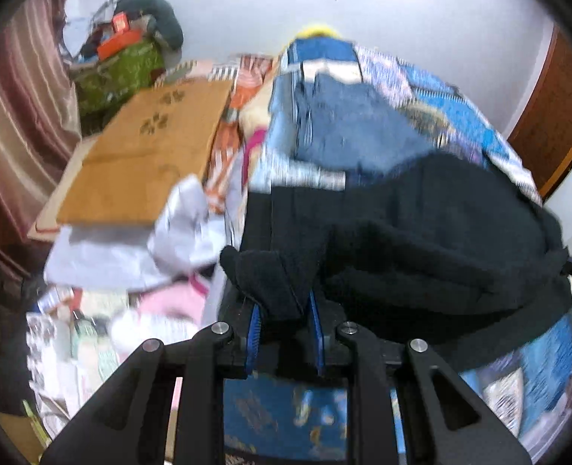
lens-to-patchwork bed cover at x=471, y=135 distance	40.4 centimetres
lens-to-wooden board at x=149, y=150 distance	38.1 centimetres
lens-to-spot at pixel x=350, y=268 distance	14.3 centimetres
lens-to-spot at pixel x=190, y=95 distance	50.5 centimetres
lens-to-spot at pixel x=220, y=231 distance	34.4 centimetres
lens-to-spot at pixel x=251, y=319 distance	8.1 centimetres
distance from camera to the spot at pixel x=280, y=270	9.3 centimetres
